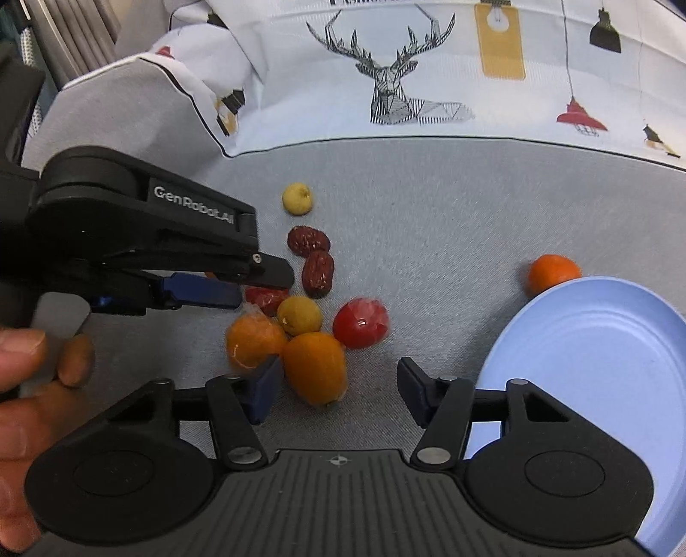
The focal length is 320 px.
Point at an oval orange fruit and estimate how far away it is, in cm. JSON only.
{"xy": [315, 366], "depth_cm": 16.7}
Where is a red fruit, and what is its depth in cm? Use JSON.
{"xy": [360, 321], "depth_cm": 18.3}
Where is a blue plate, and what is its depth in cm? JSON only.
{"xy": [600, 342], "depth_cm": 15.0}
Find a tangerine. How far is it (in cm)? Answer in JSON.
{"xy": [550, 272], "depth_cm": 17.7}
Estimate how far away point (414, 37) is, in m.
0.317
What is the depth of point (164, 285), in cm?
16.4
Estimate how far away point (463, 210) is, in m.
0.244
